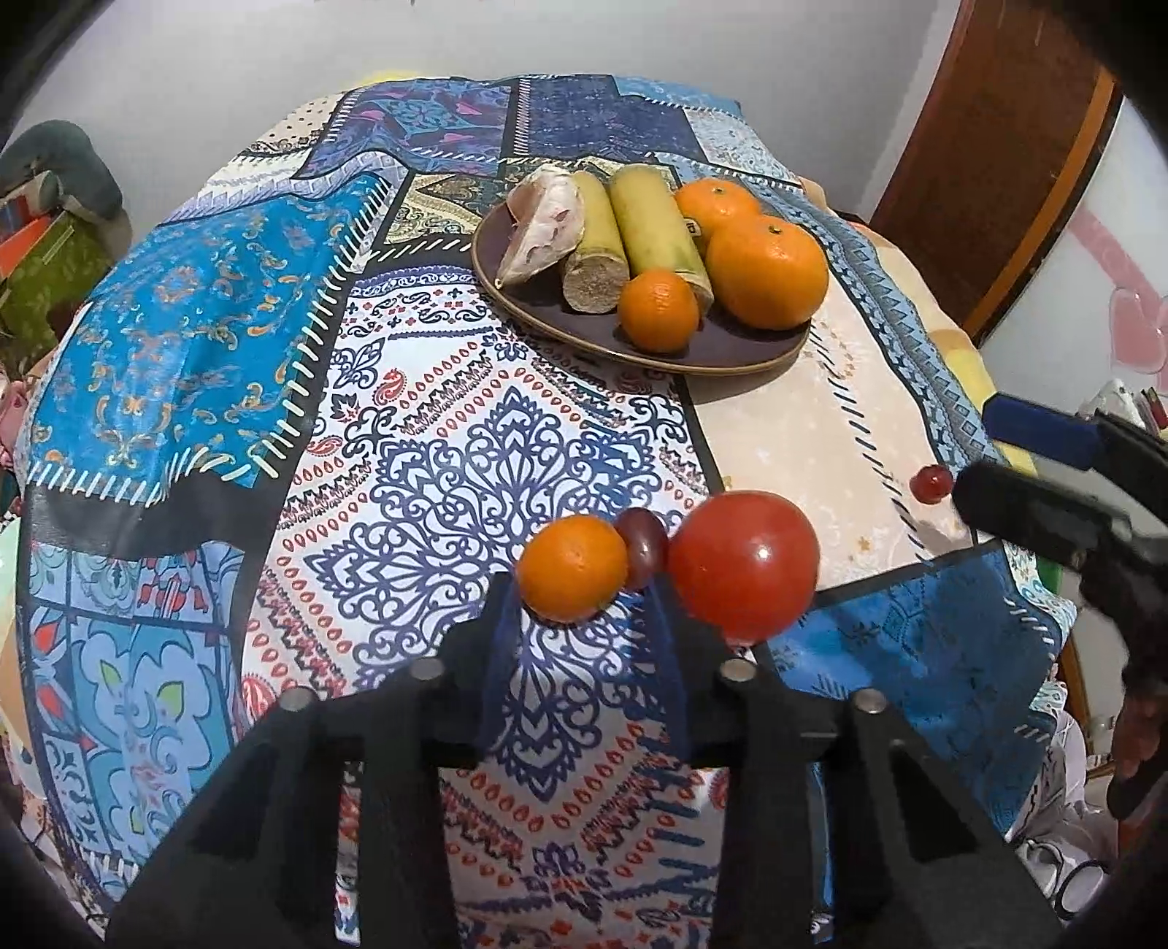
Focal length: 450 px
A box must be placed so both the small dark red fruit near [931, 485] and the small orange near [569, 571] are to its right in the image. Which one should it sit just beside, the small orange near [569, 571] or the small dark red fruit near [931, 485]? -> the small orange
If two balls were rolled at equal speed straight from the camera, one to the red tomato near [744, 555] and one to the small dark red fruit near [931, 485], which object would be hit first, the small dark red fruit near [931, 485] or the red tomato near [744, 555]? -> the red tomato
Which side of the small dark red fruit near [931, 485] would you tap to send it away from the middle of the picture, left or right? -> left
